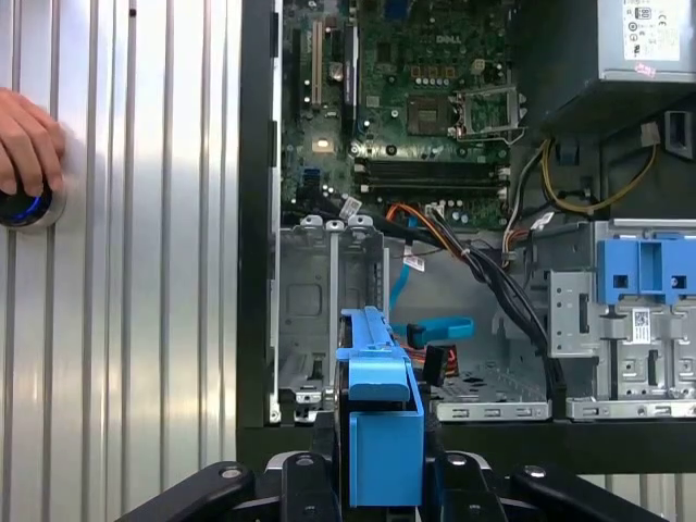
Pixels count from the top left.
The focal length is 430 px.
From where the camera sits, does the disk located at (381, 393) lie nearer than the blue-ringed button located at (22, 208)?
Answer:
yes
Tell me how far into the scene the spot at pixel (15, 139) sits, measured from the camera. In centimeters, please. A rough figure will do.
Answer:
39 centimeters
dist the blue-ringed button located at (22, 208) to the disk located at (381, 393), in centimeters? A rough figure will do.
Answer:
45 centimeters
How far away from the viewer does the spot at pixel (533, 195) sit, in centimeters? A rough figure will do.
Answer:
46 centimeters
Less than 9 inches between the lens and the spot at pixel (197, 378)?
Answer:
no
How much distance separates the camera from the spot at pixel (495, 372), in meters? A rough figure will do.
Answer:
0.44 meters
